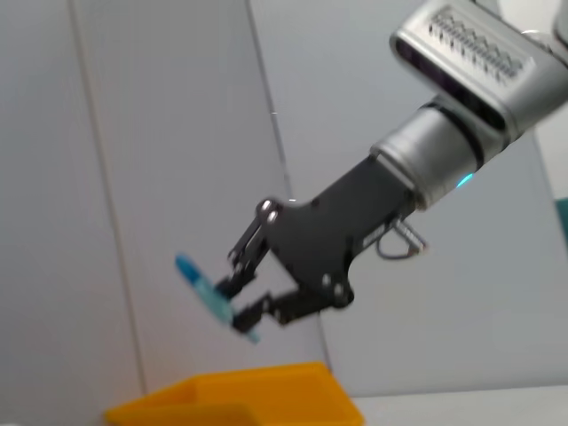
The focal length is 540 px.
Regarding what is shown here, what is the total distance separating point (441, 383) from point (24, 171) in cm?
65.0

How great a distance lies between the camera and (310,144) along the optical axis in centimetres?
93.6

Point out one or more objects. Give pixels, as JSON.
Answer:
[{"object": "scissors", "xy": [209, 292]}]

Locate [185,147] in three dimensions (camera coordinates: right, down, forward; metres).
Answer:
(-0.128, -0.094, 0.754)

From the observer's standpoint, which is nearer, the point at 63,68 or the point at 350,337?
the point at 63,68

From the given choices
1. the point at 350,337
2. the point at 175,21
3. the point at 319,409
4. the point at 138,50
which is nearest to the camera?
the point at 319,409

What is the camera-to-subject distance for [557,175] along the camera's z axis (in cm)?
188.1

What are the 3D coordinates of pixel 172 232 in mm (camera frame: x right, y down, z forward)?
(-135, 22, 692)

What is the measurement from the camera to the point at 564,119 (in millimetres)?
1878

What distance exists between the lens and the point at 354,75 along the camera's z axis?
0.893m

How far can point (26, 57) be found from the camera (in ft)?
1.879

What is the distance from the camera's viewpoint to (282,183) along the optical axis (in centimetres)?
94.5

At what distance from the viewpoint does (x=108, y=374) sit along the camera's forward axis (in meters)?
0.563

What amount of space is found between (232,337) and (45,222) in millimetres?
304

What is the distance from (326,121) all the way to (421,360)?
1.372ft

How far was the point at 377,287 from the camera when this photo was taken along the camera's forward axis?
0.878m

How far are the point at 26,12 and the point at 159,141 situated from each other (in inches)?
8.23

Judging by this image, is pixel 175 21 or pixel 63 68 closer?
pixel 63 68
